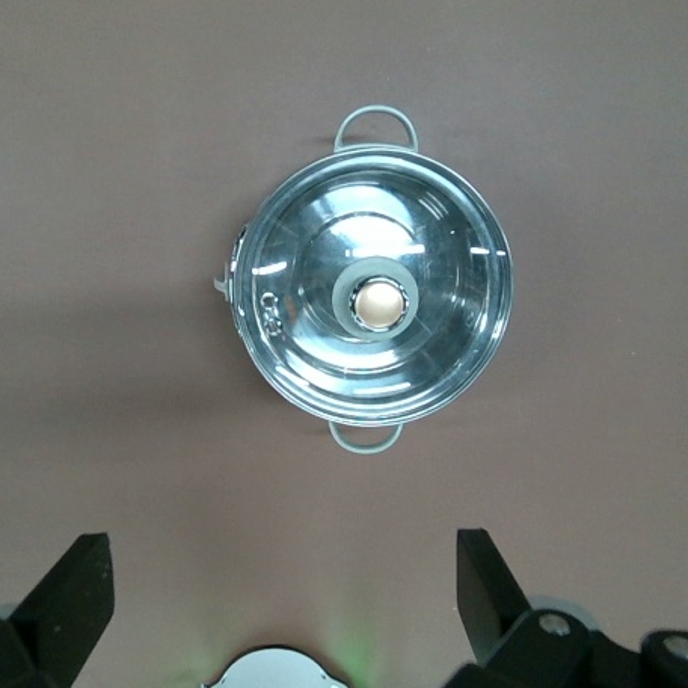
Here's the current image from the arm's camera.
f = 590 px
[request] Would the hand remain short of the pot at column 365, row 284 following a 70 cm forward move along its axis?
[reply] No
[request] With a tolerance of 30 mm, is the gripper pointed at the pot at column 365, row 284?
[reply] No
